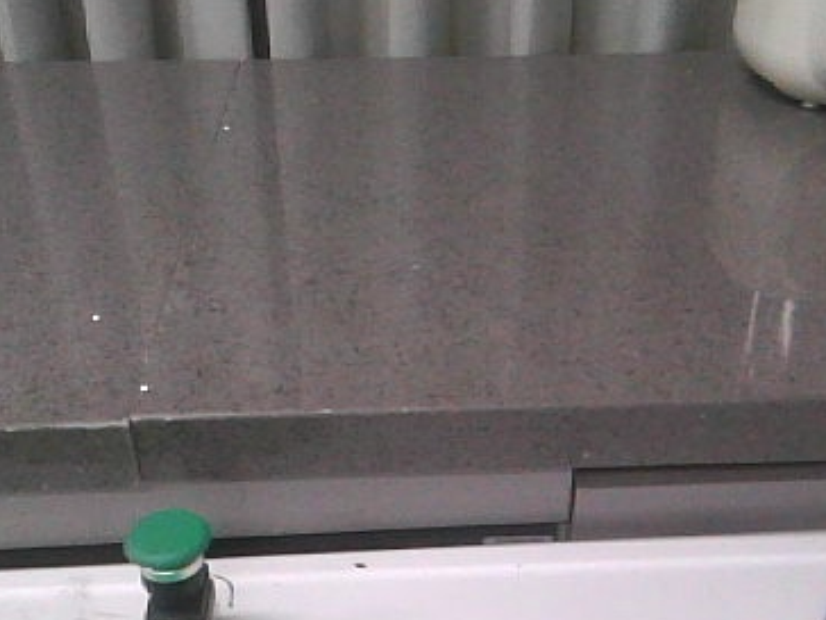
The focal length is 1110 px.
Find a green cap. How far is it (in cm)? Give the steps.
Location: (171, 539)
Edge pixels: (125, 540), (209, 540)
Span in pixels = 209 − 125 = 84 px
True span ≈ 3.8 cm
Distance = focal length × true span ÷ span in pixels = 1110 × 3.8 ÷ 84 = 50.2 cm
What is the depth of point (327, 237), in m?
0.738
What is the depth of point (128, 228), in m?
0.749
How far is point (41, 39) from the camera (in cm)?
108.7
